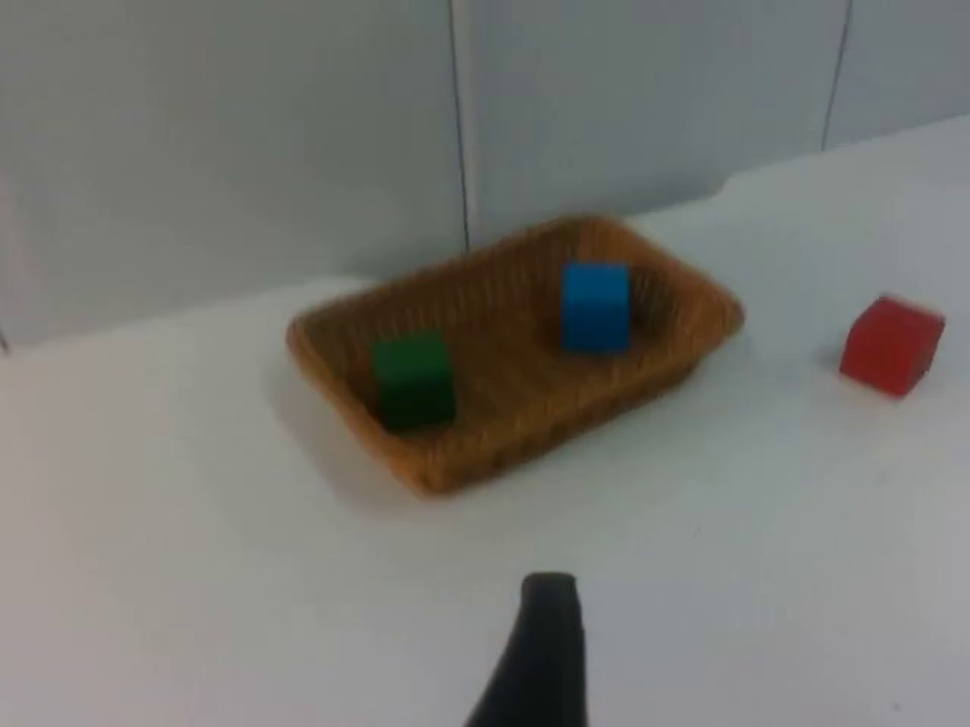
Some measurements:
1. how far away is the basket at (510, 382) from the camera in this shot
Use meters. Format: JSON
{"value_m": 0.684}
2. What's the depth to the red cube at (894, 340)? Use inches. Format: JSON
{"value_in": 25.6}
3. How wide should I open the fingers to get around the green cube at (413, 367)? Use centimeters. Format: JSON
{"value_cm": 4.9}
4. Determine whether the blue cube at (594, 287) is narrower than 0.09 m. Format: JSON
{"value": true}
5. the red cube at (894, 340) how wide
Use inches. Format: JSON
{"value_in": 2.4}
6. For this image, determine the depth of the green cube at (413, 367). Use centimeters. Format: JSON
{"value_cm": 61.9}
